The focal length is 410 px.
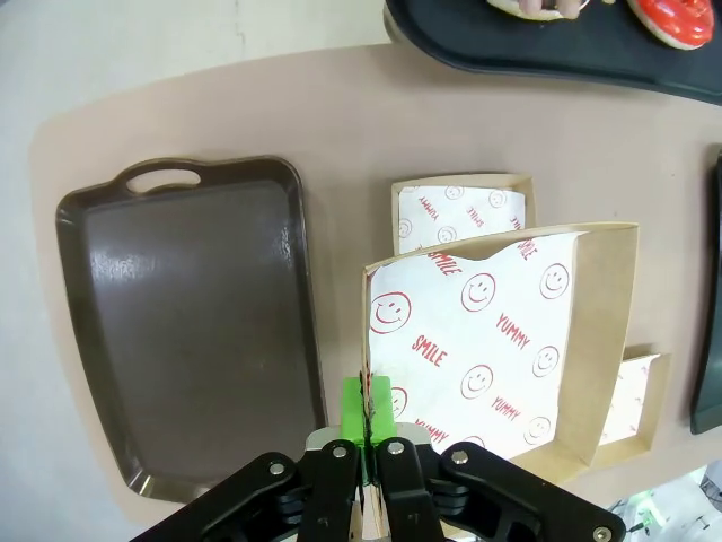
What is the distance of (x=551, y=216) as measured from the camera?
1.227ft

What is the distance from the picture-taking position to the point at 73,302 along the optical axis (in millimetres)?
385

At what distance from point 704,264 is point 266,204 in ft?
1.700

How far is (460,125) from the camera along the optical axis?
14.20 inches

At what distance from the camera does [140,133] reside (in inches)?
14.44

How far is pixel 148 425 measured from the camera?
16.89 inches

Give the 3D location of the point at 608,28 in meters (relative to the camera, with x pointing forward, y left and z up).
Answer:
(0.325, -0.269, 0.268)

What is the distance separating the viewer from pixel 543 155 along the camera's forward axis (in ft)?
1.191

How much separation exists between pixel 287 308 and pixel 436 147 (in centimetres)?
21.1

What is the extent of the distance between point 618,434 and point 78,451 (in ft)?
2.419

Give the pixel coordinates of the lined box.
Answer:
(485, 339)

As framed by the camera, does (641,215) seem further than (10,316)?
No

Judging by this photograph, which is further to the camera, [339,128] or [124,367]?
[124,367]

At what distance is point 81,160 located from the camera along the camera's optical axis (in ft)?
1.220

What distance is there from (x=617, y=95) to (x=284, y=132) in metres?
0.353

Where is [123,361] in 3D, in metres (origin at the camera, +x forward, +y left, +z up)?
(0.414, 0.276, -0.099)

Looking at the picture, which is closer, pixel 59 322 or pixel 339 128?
pixel 339 128

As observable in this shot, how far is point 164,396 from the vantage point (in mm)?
419
